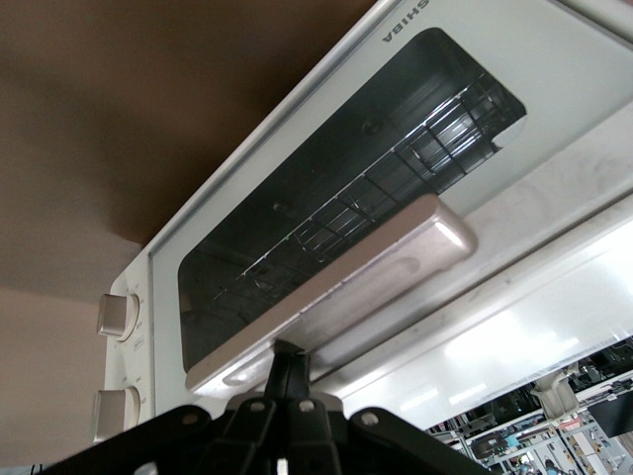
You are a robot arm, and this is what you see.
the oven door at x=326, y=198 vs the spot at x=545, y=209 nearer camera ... The spot at x=545, y=209.
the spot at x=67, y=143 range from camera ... 252 millimeters.
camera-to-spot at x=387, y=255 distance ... 125 millimeters.
